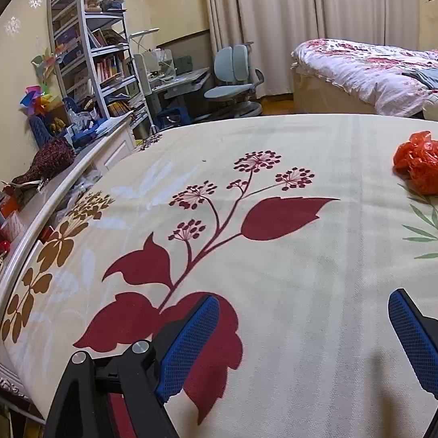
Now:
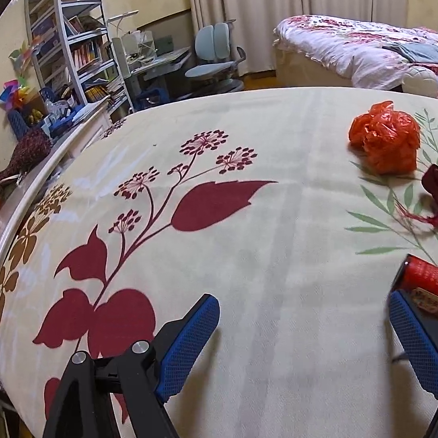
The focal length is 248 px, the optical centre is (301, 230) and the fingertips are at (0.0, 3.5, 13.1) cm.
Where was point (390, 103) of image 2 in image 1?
[428, 133]
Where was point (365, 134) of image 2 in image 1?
[410, 160]
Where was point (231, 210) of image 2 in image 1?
[301, 223]
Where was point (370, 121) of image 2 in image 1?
[414, 149]
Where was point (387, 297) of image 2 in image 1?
out of view
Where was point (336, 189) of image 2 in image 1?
[390, 206]
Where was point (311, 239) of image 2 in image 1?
[377, 247]
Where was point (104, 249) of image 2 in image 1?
[166, 255]
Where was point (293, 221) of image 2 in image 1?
[359, 232]
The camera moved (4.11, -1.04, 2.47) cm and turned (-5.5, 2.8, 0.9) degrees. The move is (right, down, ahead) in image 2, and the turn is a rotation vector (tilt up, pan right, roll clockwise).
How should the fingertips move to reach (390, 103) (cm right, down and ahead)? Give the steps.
Match in image 1: (428, 133)
Lens distortion: too large to triangulate
Depth by eye ≈ 19.1 cm
Right of the camera ≈ 8.0 cm
Down from the camera ≈ -11.4 cm
Offset = (right, down, depth) − fingertips = (8.0, -11.4, 19.1) − (0.0, 3.5, 13.1) = (8.0, -14.9, 6.0) cm
Would the fingertips close on that exact spot? no
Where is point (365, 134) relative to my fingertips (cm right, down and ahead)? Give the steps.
Match in image 1: (410, 160)
Lens distortion: too large to triangulate
Depth by eye ≈ 18.4 cm
Right of the camera ≈ 5.2 cm
Down from the camera ≈ -7.8 cm
Offset = (right, down, depth) − fingertips = (5.2, -7.8, 18.4) − (0.0, 3.5, 13.1) = (5.2, -11.3, 5.3) cm
Would the fingertips close on that exact spot? no
